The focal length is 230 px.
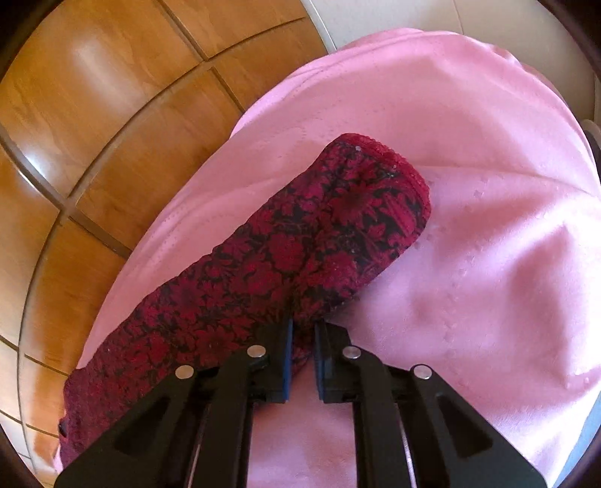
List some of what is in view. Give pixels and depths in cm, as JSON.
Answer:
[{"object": "pink bed cover", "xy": [469, 225], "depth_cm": 10.9}]

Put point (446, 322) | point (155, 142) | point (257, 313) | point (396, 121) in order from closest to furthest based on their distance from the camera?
1. point (446, 322)
2. point (257, 313)
3. point (396, 121)
4. point (155, 142)

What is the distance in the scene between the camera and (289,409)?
10.1cm

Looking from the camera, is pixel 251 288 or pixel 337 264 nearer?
pixel 337 264

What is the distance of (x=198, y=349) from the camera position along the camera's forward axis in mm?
134

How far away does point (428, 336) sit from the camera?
0.095 metres

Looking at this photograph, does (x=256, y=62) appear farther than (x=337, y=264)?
Yes

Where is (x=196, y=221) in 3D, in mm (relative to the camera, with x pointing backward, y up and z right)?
(-241, 34, -116)

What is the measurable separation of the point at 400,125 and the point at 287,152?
4.77 inches

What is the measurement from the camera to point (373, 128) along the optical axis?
0.196 m

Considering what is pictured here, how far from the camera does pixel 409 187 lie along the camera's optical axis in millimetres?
108

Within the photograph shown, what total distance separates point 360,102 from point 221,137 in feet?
1.417

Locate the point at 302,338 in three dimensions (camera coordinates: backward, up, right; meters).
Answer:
(-0.110, -0.043, 0.002)

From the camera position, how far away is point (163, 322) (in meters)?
0.152

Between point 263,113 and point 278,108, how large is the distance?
1.23 inches

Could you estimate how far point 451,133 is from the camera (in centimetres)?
15.2

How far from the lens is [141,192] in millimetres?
447

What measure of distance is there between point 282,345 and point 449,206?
0.123 m
